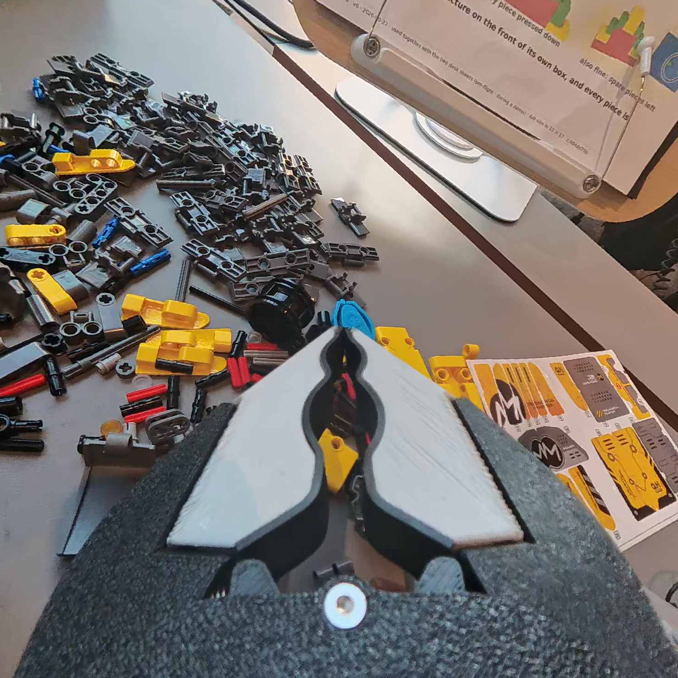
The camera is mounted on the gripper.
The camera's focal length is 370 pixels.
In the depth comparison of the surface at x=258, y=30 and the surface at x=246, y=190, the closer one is the surface at x=246, y=190.
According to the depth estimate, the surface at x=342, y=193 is 30 centimetres from the camera.
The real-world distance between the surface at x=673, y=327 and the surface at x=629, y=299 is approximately 6 centimetres.
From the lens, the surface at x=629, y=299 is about 38 centimetres away.
